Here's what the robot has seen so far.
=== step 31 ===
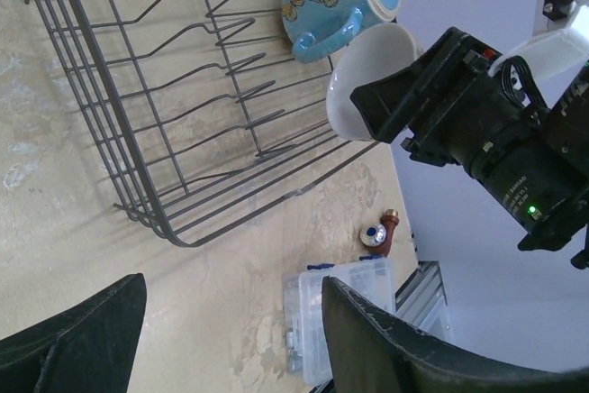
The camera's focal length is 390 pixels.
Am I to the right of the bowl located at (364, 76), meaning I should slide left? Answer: no
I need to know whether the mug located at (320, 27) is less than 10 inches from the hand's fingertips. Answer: no
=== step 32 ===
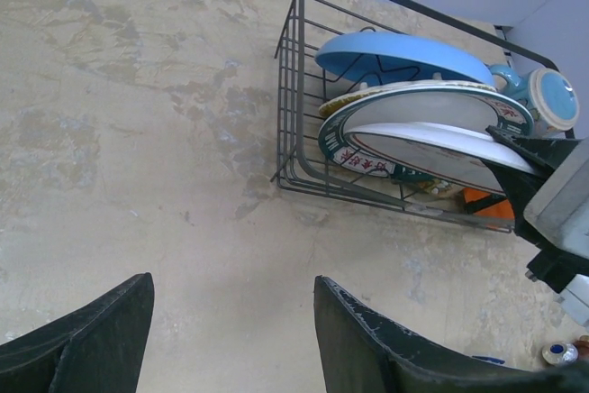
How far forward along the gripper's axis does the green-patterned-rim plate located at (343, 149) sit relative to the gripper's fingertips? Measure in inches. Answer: Close to 11.0 inches.
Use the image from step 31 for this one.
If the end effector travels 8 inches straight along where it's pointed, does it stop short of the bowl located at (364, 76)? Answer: yes
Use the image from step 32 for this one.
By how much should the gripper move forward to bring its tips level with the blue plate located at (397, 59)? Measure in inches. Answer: That'd be 10.9 inches.
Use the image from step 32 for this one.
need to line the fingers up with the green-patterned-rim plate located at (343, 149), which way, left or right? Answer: Right.
